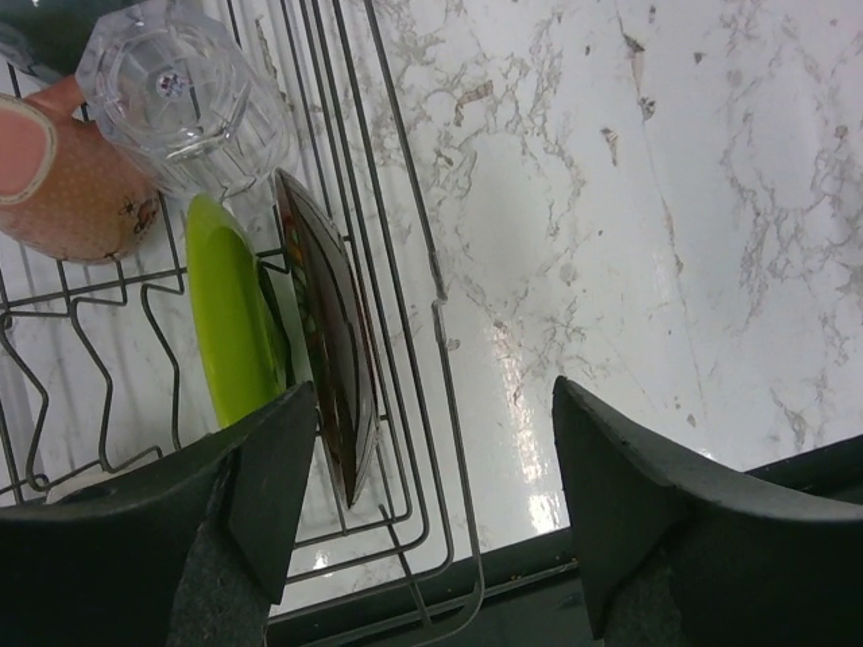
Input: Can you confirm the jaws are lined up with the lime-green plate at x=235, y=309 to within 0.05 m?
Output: nope
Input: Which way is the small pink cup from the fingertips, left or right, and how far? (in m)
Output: Looks like 0.152 m to the left.
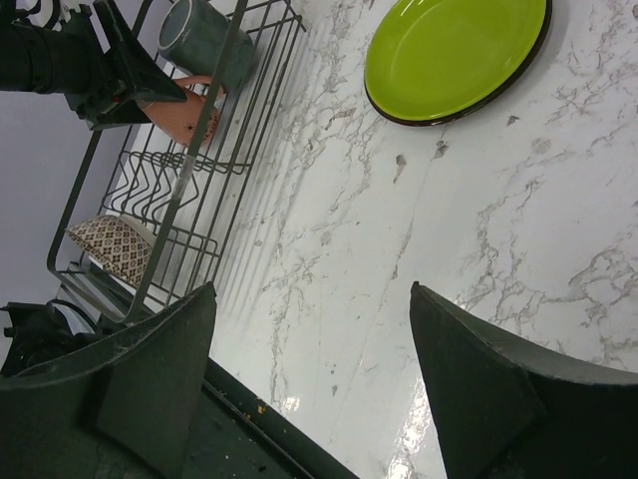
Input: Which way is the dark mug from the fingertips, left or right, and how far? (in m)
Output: Looks like 0.137 m to the left.
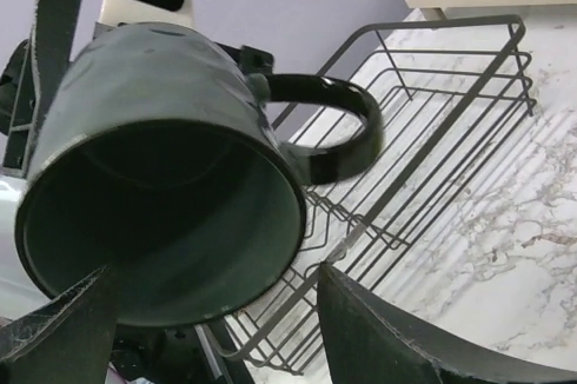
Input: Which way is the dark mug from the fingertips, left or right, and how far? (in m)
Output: Looks like 0.026 m to the left.
